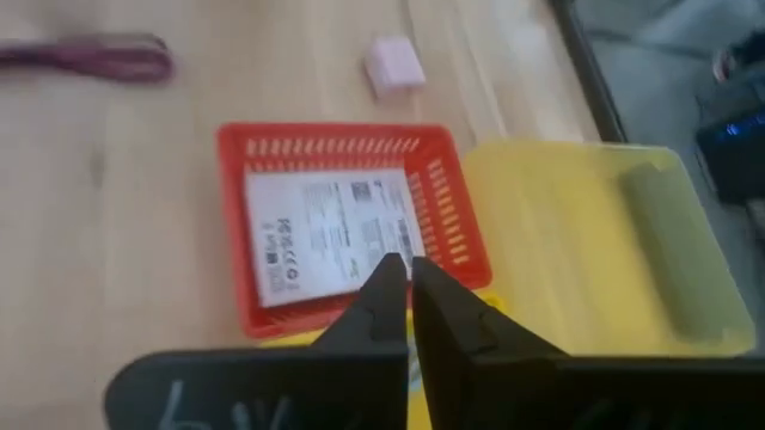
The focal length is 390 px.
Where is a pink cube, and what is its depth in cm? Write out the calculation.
Pixel: (395, 62)
Edges: (380, 38), (403, 93)
Size in pixels = √((403 − 380)² + (93 − 38)²) = 60 px
True size ≈ 4.9 cm
Depth = focal length × true size ÷ size in pixels = 390 × 4.9 ÷ 60 = 31.9 cm
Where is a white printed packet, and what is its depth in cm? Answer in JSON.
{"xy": [329, 233], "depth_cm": 25.6}
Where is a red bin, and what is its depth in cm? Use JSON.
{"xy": [336, 142], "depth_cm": 25.1}
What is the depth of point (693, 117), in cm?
221.6
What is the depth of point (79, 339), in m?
0.198
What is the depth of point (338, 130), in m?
0.241
